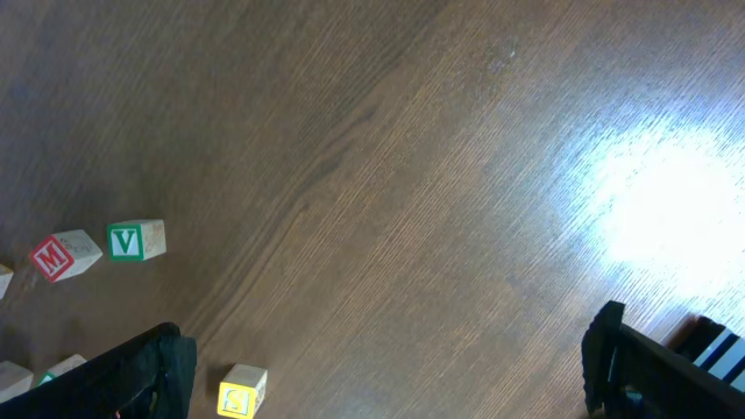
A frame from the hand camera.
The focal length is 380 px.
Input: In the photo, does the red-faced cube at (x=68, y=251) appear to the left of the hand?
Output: Yes.
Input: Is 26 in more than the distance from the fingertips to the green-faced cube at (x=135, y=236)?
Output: Yes.
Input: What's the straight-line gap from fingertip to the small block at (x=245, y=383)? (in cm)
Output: 26.8 cm.
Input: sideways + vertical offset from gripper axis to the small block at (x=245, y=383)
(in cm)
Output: 10.5 cm to the left, then 19.4 cm down.
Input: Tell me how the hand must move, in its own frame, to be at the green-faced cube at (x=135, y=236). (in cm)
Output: 19.0 cm to the left, then 7.6 cm down, then 19.4 cm forward.
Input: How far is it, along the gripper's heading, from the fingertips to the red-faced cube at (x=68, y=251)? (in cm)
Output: 19.4 cm.
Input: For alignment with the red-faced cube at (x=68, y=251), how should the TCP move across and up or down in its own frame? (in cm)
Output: 25.1 cm to the left, then 9.1 cm down.
